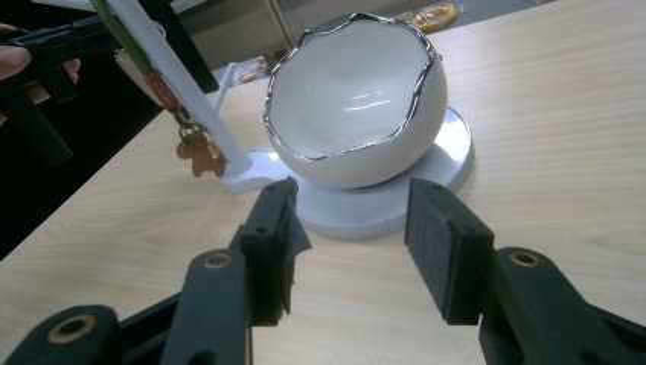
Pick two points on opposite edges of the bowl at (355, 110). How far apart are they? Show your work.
True span: about 13.2 cm
Edge pixels: (265, 101), (445, 101)
Span in the image = 445 - 265 = 180 px
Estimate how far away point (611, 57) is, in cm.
27.8
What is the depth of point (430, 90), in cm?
20.1
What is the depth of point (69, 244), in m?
0.418
